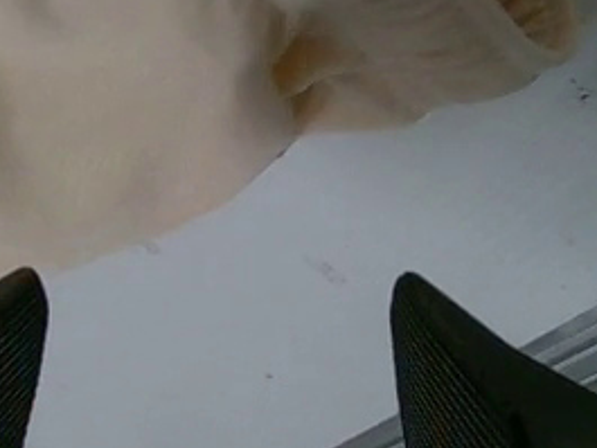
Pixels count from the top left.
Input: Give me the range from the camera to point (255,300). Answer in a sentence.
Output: I'd estimate 267 mm.
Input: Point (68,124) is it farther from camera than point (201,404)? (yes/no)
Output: No.
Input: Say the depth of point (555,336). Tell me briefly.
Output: About 245 mm from the camera.
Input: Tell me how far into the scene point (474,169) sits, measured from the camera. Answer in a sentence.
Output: The depth is 203 mm.
